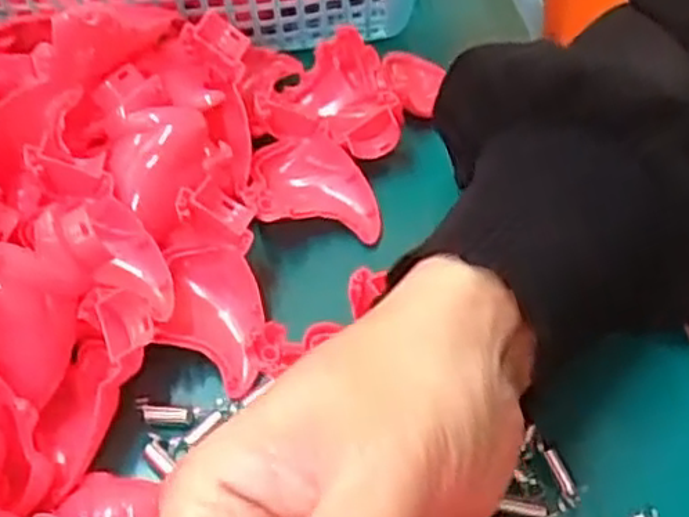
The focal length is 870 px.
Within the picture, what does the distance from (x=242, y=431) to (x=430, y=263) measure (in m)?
0.07

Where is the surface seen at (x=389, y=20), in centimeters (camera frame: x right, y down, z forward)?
(2.2, -11.9, 43.9)

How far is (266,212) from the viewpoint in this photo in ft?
1.15

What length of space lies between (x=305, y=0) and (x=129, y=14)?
0.09m

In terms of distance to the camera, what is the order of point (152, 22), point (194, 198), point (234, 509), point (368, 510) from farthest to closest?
point (152, 22) → point (194, 198) → point (234, 509) → point (368, 510)

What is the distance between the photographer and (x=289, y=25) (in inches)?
16.75

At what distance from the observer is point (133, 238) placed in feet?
1.08

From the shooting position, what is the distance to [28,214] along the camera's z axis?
32.6 centimetres

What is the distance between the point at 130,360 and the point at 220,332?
46mm

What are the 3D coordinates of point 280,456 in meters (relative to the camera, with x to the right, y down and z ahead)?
(-0.014, 0.044, 0.192)

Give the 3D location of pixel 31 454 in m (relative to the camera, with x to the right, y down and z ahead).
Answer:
(-0.103, 0.064, 0.285)

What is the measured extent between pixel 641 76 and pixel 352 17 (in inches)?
7.46

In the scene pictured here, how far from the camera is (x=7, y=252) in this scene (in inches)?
11.47

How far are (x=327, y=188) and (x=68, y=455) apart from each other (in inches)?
5.96

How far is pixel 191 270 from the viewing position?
343mm

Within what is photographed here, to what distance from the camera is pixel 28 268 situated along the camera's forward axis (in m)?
0.29

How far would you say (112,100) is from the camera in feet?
1.14

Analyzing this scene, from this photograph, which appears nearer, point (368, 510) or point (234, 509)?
point (368, 510)

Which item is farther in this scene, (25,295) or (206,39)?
(206,39)

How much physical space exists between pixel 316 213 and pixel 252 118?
0.07m

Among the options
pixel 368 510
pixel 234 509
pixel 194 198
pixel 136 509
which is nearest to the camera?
pixel 368 510

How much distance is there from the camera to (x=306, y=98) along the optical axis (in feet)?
1.34

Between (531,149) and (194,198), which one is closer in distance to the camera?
(531,149)
